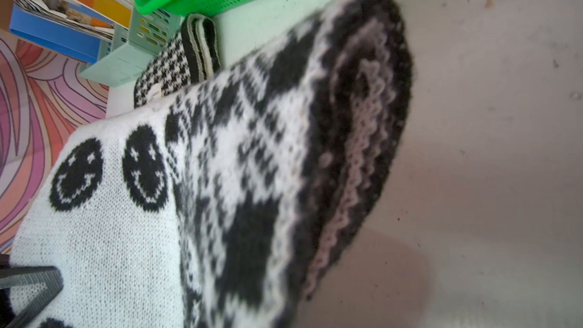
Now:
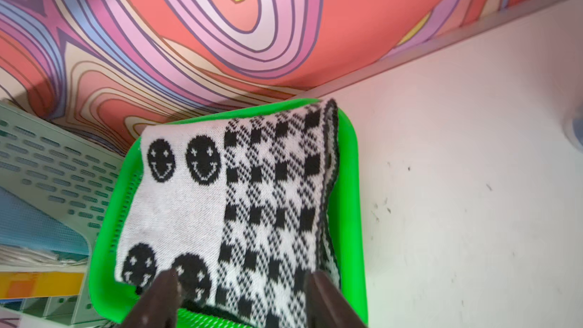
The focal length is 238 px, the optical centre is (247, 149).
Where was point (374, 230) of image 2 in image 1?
out of view
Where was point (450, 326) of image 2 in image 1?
out of view
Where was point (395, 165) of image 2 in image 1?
out of view
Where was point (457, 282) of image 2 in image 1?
out of view
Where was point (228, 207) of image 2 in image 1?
out of view
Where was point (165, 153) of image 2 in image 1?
out of view
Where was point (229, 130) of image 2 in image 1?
out of view
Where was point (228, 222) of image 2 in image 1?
out of view
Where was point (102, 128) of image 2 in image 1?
out of view
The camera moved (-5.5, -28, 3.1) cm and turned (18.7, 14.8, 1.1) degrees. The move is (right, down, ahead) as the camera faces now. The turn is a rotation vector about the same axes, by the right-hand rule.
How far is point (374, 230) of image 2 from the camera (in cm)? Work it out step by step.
Same point in image 1: out of view, so can't triangulate
Depth ≈ 29.2 cm
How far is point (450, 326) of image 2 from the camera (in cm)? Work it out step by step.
Same point in image 1: out of view, so can't triangulate
Depth ≈ 23.2 cm
